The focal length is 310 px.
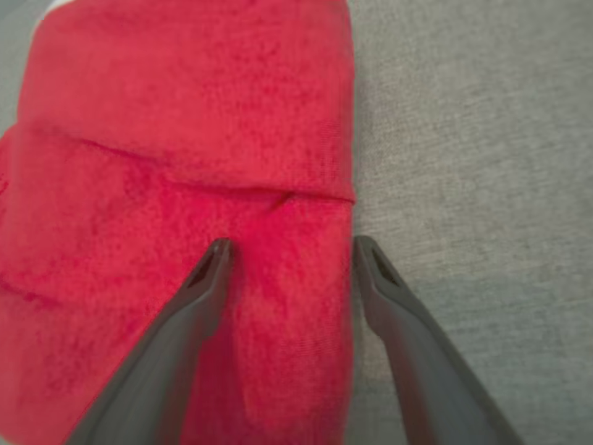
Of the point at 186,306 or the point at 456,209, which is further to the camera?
the point at 456,209

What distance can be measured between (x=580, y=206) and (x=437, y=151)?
4.7 cm

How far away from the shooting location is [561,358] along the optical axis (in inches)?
3.60

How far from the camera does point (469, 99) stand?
0.12 metres

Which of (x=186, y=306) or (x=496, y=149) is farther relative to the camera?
(x=496, y=149)

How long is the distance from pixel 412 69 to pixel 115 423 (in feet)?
0.47

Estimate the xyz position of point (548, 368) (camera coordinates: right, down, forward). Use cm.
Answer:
(7.5, 4.3, 9.2)

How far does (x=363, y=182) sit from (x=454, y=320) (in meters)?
0.06

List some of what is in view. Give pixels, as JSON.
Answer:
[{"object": "red garment", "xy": [182, 123]}]

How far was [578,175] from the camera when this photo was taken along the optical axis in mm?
101

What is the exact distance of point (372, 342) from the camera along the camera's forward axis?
10.4 cm

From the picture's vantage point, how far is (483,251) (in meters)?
0.10

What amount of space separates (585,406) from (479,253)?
51 millimetres

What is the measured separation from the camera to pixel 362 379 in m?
0.10

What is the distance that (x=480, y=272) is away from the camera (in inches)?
3.98

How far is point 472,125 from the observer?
0.11 metres

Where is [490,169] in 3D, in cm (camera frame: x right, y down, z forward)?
(6.7, -1.8, 10.8)
